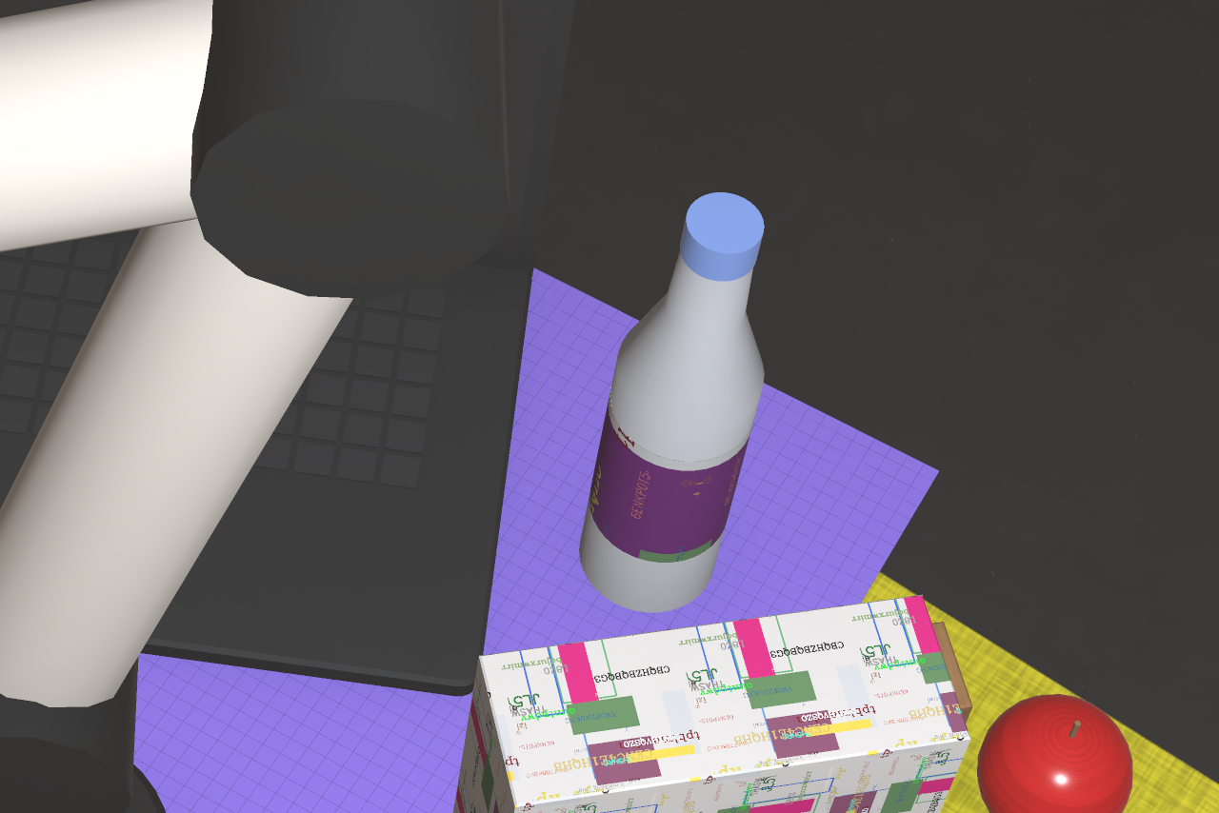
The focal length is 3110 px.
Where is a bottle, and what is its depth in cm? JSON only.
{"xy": [678, 420], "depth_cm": 123.4}
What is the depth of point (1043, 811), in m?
1.263
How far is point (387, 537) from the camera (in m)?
1.339
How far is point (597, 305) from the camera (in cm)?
144.3
